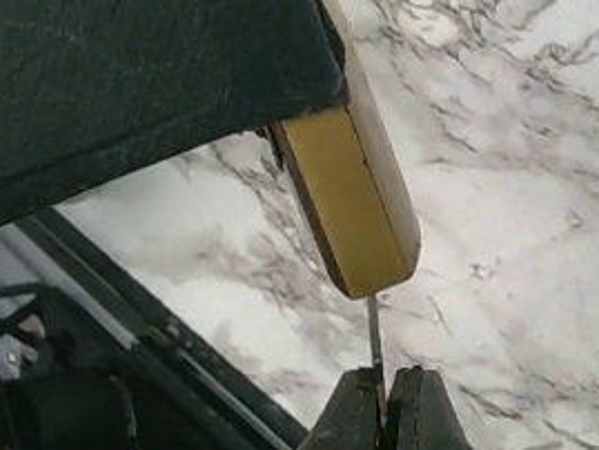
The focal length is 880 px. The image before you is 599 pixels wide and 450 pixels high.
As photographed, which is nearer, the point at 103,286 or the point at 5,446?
the point at 5,446

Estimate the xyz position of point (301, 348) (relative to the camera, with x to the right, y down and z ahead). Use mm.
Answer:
(2, 58, 414)

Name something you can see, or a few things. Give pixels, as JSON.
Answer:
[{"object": "key", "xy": [377, 330]}]

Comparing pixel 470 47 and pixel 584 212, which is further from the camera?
pixel 470 47

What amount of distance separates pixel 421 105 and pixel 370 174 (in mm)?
259

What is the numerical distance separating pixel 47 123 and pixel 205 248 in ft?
1.203

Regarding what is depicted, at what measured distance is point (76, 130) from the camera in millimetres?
97

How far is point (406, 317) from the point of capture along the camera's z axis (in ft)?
1.207

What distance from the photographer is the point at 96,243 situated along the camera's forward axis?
1.751 ft

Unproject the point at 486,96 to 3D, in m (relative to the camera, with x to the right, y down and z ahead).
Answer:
(0.073, -0.050, 0.337)

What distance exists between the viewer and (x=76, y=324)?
1.753 ft

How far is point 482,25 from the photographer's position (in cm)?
33.8

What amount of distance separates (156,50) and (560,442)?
266 mm

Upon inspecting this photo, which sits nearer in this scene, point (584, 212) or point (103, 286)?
point (584, 212)

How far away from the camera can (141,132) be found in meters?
0.098

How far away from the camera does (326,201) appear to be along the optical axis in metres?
0.108

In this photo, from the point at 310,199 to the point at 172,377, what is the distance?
0.393m

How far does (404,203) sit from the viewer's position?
11.6 centimetres
